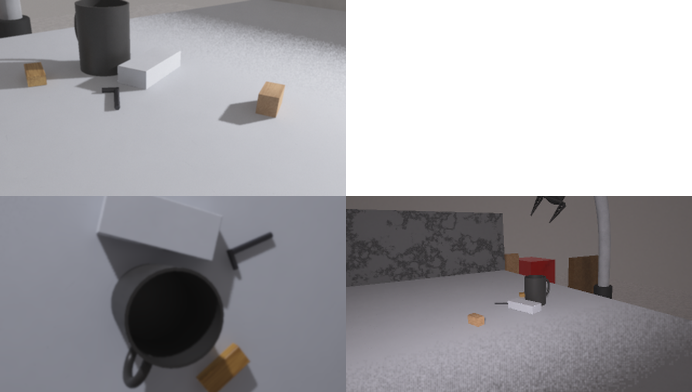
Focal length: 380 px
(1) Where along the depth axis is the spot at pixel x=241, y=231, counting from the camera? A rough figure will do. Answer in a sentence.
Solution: I'd estimate 46 centimetres.
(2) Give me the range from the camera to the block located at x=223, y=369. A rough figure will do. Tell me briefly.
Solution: Close to 46 centimetres.
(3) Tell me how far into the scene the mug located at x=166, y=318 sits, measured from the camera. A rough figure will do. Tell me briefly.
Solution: Somewhere near 45 centimetres.
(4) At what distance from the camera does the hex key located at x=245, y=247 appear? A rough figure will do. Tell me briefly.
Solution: 46 centimetres from the camera.
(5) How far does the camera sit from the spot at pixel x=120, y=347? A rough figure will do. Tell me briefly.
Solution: About 44 centimetres.
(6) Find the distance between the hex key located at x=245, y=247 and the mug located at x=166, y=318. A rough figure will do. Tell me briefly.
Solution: roughly 13 centimetres
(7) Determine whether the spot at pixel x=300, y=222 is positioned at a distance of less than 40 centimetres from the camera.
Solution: No.
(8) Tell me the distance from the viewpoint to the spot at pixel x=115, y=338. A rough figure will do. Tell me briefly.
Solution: Close to 44 centimetres.
